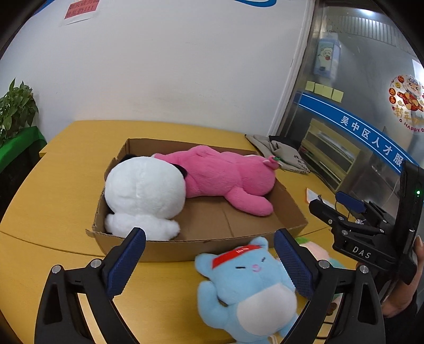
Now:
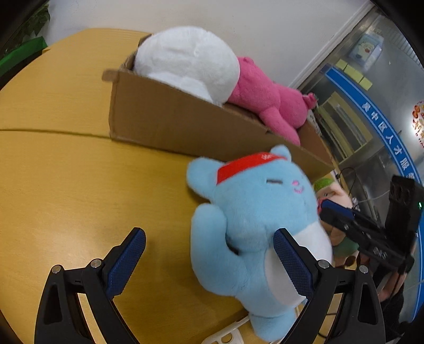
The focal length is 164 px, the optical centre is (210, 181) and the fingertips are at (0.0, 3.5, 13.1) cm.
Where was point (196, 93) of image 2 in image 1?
[148, 225]
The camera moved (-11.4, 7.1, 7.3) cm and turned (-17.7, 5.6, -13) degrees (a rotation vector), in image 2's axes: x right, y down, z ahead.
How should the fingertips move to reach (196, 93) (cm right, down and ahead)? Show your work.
Same point in image 1: (148, 225)
Lens distortion: too large to triangulate
Depth ≈ 17.4 cm
Right of the camera ≈ -1.6 cm
Down from the camera ≈ -10.5 cm
From the fingertips = (right, down, depth) - fingertips = (-1.6, -10.5, 17.4) - (0.0, 3.5, 13.1) = (-1.6, -14.0, 4.3) cm
Would the fingertips close on that exact spot? no
